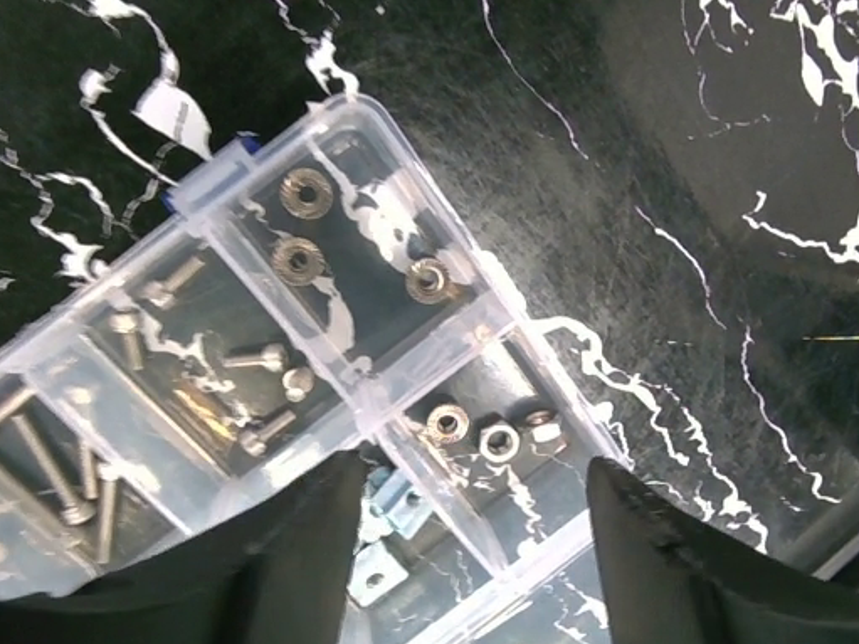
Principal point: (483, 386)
Report the vector from the camera to the nuts as three numbers in m, with axes x right, y down, z forward.
=> [-0.051, -0.054, 0.183]
Find the screws in the camera frame (x right, y down, z forward) and report its coordinates in m.
=> [-0.063, 0.013, 0.199]
